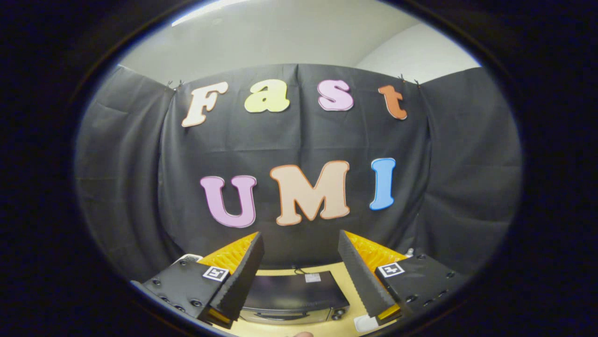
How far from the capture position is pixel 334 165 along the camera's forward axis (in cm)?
67.8

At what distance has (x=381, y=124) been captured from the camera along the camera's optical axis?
0.710 m

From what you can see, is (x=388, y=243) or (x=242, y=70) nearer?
(x=242, y=70)

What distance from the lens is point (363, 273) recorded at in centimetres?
7.2

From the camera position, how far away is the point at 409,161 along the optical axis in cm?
75.2

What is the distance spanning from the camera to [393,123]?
719mm

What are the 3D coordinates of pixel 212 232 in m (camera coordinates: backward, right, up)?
(-0.659, -0.483, -0.352)

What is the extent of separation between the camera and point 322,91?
2.215 feet

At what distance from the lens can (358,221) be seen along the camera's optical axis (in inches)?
28.28

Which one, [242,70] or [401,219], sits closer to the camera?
[242,70]

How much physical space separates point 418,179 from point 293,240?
855 millimetres

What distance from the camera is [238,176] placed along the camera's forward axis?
65.3 cm

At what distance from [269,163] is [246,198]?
0.211 metres

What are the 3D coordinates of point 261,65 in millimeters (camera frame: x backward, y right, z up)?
(-641, -240, 720)

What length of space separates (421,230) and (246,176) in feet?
3.778

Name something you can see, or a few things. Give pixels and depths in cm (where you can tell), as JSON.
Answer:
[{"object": "light wooden table", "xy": [343, 274], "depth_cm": 60.7}, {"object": "toaster oven", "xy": [294, 292]}, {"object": "black cloth wall", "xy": [299, 140], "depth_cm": 66.6}]

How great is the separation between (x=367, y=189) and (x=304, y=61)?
39.70 inches
